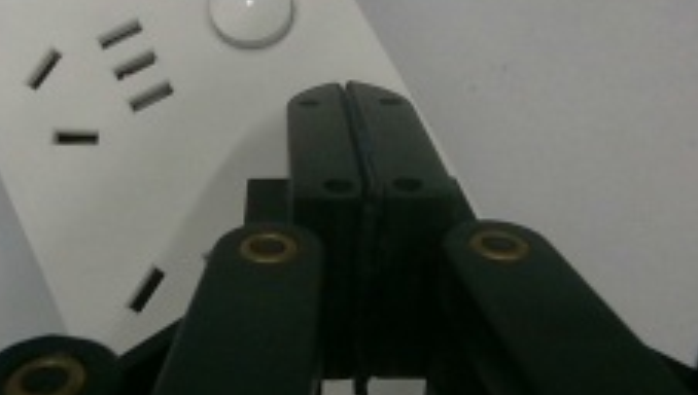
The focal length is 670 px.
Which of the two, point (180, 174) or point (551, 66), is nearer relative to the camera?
point (180, 174)

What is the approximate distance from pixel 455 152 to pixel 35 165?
8.3cm

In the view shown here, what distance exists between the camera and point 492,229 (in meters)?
0.08

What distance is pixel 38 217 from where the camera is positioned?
0.349ft

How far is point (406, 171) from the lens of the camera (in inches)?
3.36

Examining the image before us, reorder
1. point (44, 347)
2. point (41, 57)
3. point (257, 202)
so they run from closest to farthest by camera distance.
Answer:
point (44, 347), point (257, 202), point (41, 57)

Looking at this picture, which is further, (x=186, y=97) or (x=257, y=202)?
(x=186, y=97)

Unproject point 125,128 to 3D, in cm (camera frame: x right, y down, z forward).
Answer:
(-3.8, -1.2, 11.0)

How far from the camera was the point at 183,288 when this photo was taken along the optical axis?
0.11 meters

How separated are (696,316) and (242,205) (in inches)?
3.73

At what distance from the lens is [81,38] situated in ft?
0.37

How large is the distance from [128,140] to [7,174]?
0.02 meters

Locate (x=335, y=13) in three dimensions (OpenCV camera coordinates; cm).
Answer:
(-0.3, -3.2, 11.6)

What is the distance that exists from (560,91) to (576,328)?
92 mm

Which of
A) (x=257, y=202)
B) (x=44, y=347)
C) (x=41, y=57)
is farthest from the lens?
(x=41, y=57)

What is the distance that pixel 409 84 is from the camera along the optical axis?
0.15 metres

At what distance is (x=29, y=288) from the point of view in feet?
0.44

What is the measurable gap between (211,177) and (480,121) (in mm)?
63

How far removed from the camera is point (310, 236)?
0.08 meters

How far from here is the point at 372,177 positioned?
0.09m

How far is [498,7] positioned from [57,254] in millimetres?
106

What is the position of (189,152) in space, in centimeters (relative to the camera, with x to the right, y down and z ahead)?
(-2.7, -0.7, 11.0)

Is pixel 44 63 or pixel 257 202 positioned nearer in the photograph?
pixel 257 202
